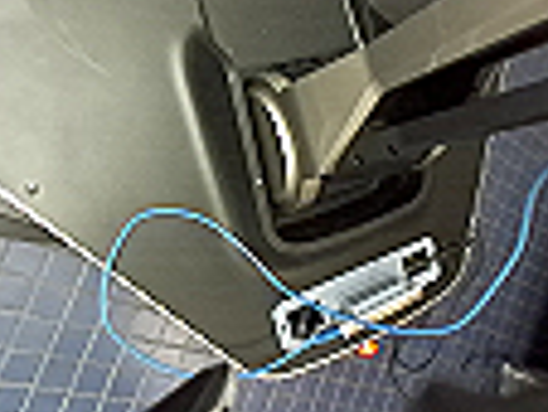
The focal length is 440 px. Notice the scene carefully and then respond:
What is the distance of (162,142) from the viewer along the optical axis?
39.5 centimetres

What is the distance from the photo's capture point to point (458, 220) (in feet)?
1.759

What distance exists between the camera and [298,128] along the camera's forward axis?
0.350 metres

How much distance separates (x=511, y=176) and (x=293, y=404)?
79.6cm

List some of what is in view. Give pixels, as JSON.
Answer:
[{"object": "blue cable", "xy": [109, 269]}]

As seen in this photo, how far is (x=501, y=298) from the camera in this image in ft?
3.707

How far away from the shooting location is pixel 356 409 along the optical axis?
96.2cm

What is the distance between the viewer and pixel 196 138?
0.405m

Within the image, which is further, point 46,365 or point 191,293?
point 46,365

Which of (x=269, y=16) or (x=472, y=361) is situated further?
(x=472, y=361)

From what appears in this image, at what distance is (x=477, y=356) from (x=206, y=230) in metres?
0.996

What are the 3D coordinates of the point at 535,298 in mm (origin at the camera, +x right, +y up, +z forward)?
(738, -260, 1196)

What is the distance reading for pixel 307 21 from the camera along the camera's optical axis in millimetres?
497

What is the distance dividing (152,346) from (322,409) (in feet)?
1.347

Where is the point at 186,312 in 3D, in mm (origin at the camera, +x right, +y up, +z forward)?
(-80, -98, 402)

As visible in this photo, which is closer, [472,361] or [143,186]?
[143,186]

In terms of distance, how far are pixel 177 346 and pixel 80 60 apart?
1.747ft

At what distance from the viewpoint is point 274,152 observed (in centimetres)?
37.1
